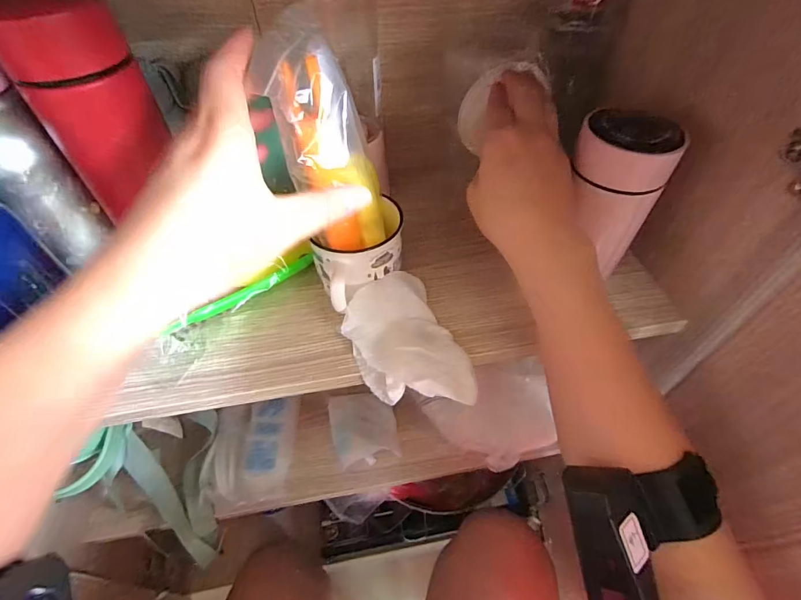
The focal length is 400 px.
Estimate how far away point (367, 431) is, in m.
0.501
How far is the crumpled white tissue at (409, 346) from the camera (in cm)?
29.0
